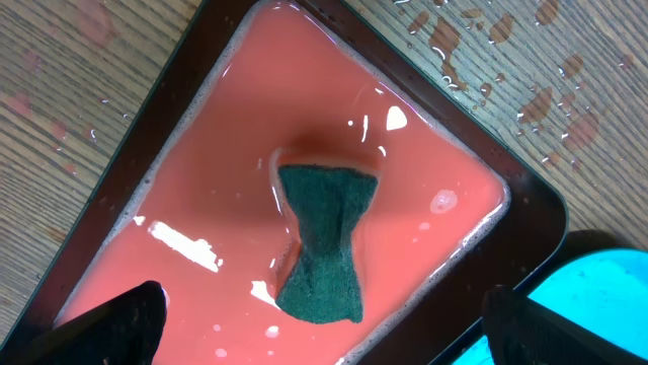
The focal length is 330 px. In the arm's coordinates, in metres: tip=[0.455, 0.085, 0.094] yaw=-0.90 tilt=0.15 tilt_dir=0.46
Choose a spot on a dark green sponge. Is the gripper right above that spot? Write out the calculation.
Dark green sponge: at (326, 243)
Going straight down, the gripper lands at: (319, 210)
Offset right in the image: about 0.004 m
Offset up in the image: about -0.018 m
Image right, in the arm's axes = (cos(yaw), sin(yaw)) = (cos(-0.90), sin(-0.90)) = (0.622, -0.783)
Image up, in the arm's axes = (-sin(yaw), cos(yaw)) = (0.783, 0.622)
Move = offset right * image right + offset up * image up = 0.004 * (0.622, -0.783) + (-0.018) * (0.783, 0.622) = (-0.012, -0.014) m
Target = tip + move = (0.455, 0.085) + (-0.012, -0.014) = (0.443, 0.071) m
Distance to move = sqrt((-0.012)^2 + (-0.014)^2) = 0.018 m
Lined up (within 0.02 m)? 0.018 < 0.02, so yes
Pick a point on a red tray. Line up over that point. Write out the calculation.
Red tray: at (192, 193)
Going straight down, the gripper lands at: (319, 210)
Offset right in the image: about -0.070 m
Offset up in the image: about -0.002 m
Image right, in the arm's axes = (cos(yaw), sin(yaw)) = (cos(-0.90), sin(-0.90)) = (0.622, -0.783)
Image up, in the arm's axes = (-sin(yaw), cos(yaw)) = (0.783, 0.622)
Move = offset right * image right + offset up * image up = -0.070 * (0.622, -0.783) + (-0.002) * (0.783, 0.622) = (-0.045, 0.054) m
Target = tip + move = (0.455, 0.085) + (-0.045, 0.054) = (0.410, 0.139) m
Distance to move = sqrt((-0.045)^2 + 0.054^2) = 0.070 m
Lined up before moving (within 0.02 m)? 0.070 >= 0.02, so no
